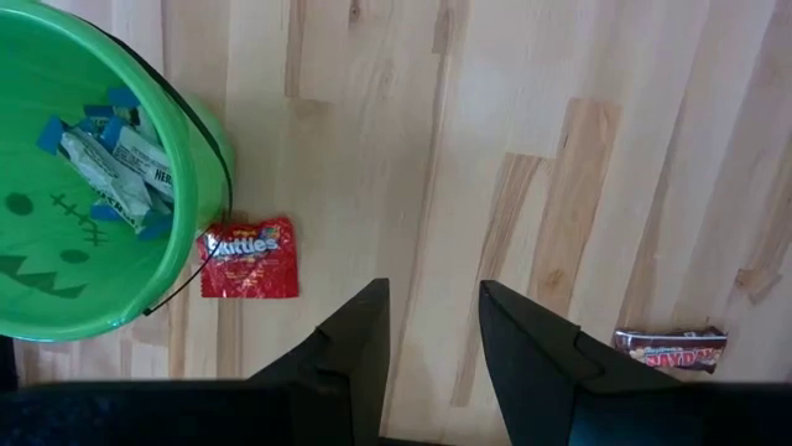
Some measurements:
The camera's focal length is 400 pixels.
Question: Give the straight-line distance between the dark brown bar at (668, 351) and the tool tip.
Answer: ~326 mm

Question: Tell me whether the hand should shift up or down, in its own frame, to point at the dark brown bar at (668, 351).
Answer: down

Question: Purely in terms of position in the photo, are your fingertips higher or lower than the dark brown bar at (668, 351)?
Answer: higher

